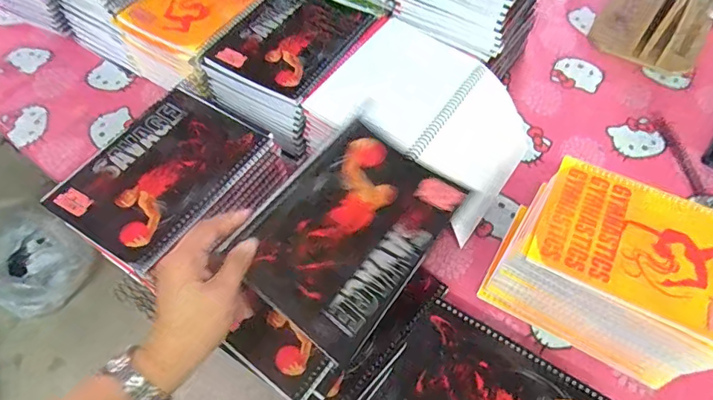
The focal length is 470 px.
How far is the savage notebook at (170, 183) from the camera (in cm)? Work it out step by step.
Edges: (89, 240), (236, 118)
Physical size ~ 20.7 cm
Size in the image = sqrt((236 - 89)**2 + (240 - 118)**2) = 191 px
Depth = focal length * physical size / size in the image = 470 * 20.7 / 191 = 50.9 cm
